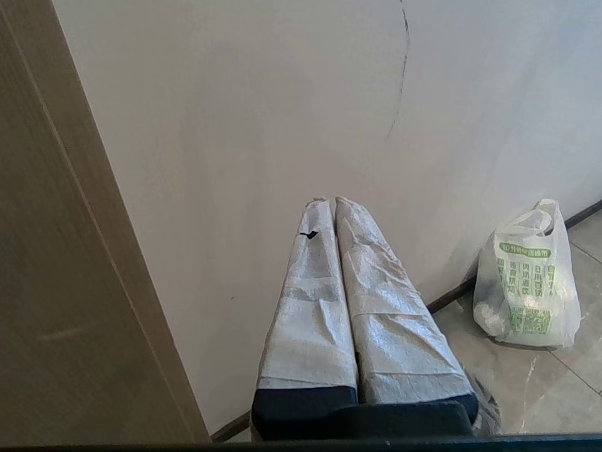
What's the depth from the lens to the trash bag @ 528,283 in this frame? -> About 38.3in.
